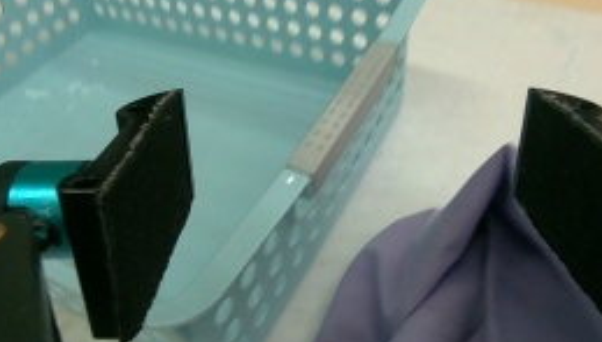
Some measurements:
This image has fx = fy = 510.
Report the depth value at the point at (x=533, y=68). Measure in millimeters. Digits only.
317
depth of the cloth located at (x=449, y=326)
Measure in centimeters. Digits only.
17.4
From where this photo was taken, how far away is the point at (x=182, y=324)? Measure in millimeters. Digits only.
140
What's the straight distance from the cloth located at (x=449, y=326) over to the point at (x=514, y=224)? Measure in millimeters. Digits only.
43
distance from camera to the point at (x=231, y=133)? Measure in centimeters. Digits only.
31.1
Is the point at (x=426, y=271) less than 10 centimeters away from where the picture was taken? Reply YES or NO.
NO
